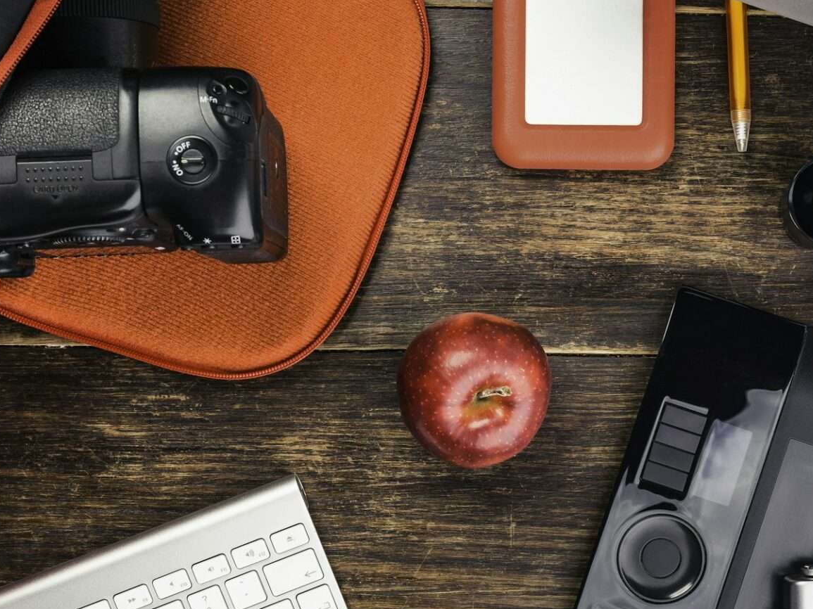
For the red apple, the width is 0.071m.
